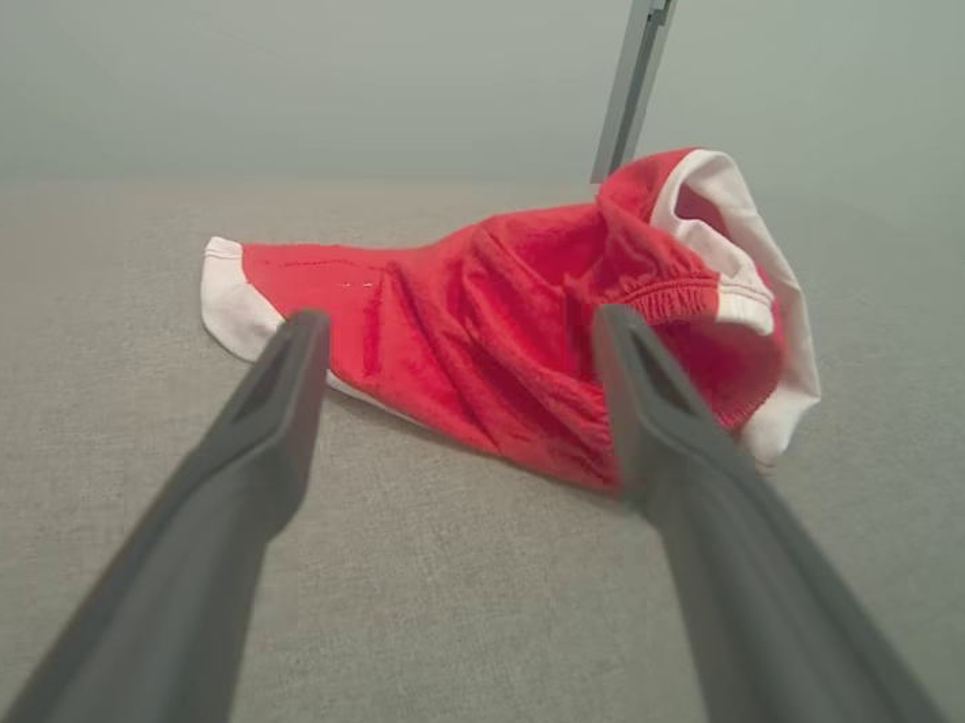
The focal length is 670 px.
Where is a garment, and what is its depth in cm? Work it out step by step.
Pixel: (500, 330)
Endpoints: (486, 217), (535, 473)
Size in pixels = sqrt((535 - 486)^2 + (473 - 217)^2) = 261 px
True size ≈ 11.8 cm
Depth = focal length * true size / size in pixels = 670 * 11.8 / 261 = 30.3 cm
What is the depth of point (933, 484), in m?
0.309
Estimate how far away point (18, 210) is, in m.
0.412
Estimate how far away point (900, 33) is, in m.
1.020
